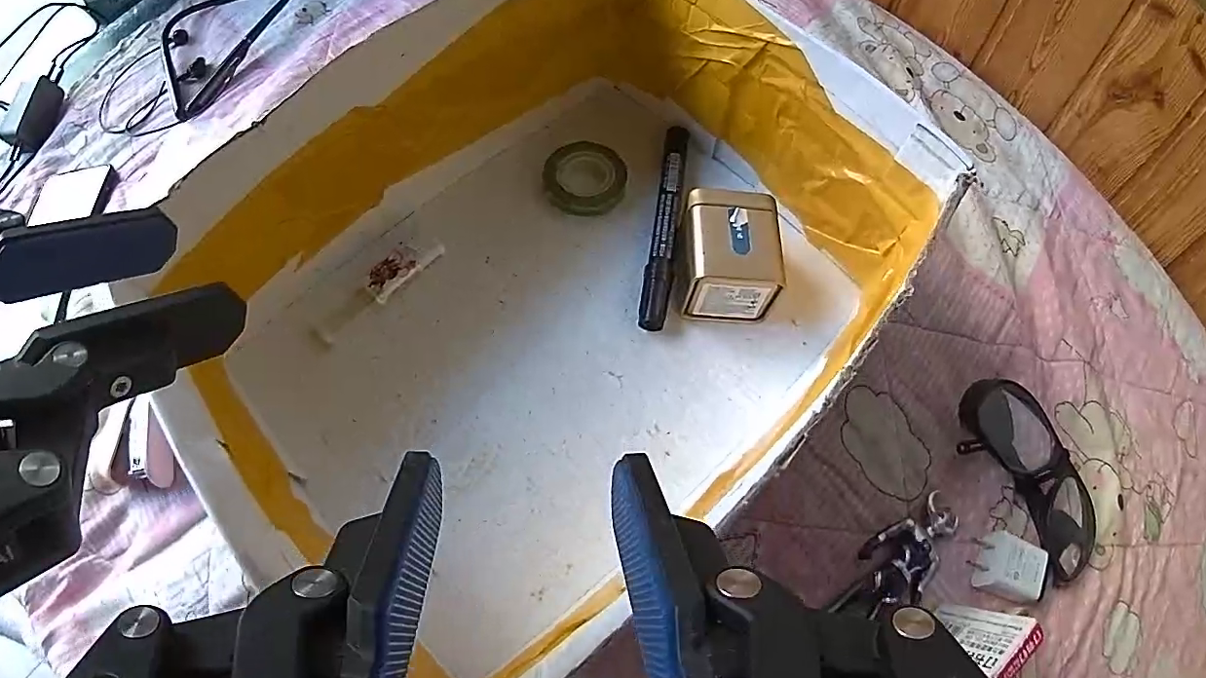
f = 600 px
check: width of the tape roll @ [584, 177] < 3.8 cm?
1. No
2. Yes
1
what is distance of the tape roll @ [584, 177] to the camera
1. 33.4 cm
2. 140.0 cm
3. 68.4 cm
1
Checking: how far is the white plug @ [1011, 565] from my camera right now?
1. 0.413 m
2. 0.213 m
2
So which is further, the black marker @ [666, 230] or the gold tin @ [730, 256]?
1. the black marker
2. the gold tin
1
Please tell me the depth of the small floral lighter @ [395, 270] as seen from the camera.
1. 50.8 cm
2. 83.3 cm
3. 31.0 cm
3
